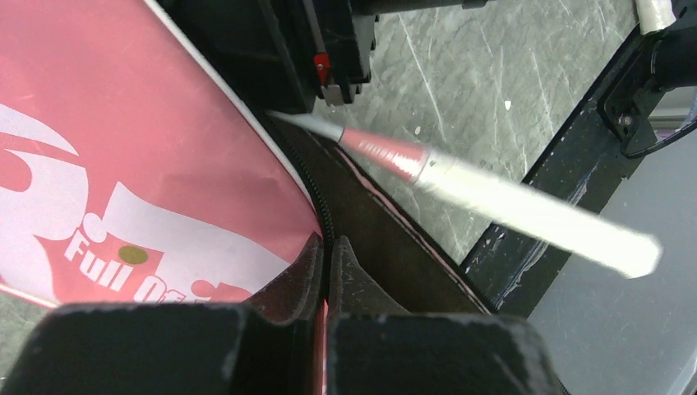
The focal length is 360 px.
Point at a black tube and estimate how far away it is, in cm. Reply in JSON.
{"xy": [674, 61], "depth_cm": 38.1}
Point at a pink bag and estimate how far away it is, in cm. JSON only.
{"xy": [155, 207], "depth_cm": 17.1}
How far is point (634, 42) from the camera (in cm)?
40.2
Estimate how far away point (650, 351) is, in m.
0.526
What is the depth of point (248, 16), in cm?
11.9
